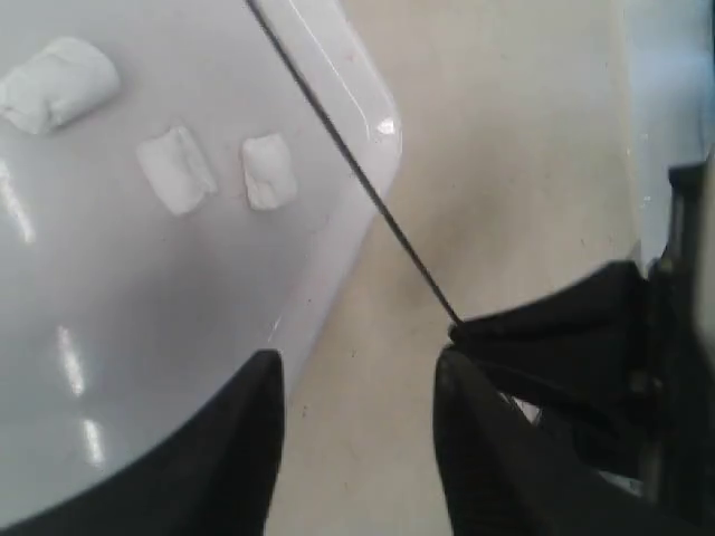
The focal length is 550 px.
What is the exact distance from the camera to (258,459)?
0.310 feet

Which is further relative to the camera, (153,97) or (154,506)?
(153,97)

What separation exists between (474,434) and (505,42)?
15.47 inches

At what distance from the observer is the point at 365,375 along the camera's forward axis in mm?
273

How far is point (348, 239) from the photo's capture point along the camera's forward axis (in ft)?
0.839

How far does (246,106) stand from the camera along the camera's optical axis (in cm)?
21.1

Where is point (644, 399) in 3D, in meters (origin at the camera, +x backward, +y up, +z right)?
(-0.172, -0.049, 0.089)

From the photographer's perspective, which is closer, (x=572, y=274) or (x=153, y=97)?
(x=153, y=97)

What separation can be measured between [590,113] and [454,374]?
0.576m

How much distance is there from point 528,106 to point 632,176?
0.380 m

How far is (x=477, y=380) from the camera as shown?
3.96 inches

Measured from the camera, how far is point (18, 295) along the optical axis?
14.8cm

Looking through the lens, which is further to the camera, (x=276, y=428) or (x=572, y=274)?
(x=572, y=274)

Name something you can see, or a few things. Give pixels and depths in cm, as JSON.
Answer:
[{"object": "tray", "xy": [99, 334], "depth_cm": 16.5}, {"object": "metal skewer", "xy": [358, 173], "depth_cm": 26.5}]

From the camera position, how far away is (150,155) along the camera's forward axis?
179mm

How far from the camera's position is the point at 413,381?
12.11 inches

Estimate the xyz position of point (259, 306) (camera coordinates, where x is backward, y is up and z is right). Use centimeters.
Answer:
(-21.5, -2.5, -3.8)

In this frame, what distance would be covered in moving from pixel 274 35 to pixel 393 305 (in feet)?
0.482
